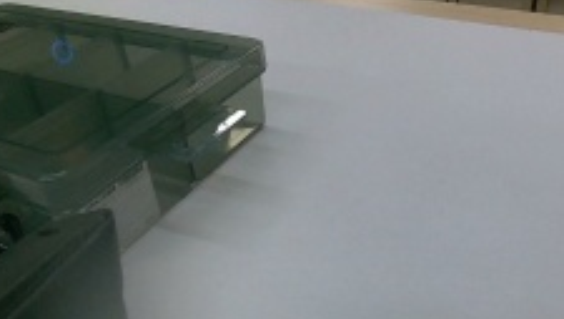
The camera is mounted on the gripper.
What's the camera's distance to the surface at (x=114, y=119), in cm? 22.6 cm.
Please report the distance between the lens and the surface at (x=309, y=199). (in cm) Depth: 24.0 cm.
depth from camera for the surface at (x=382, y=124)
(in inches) Maybe 11.3 in.
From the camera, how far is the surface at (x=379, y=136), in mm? 278 mm from the camera.
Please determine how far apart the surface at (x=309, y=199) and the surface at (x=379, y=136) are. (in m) About 0.062 m apart.
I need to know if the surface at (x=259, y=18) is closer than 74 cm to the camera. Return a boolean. True
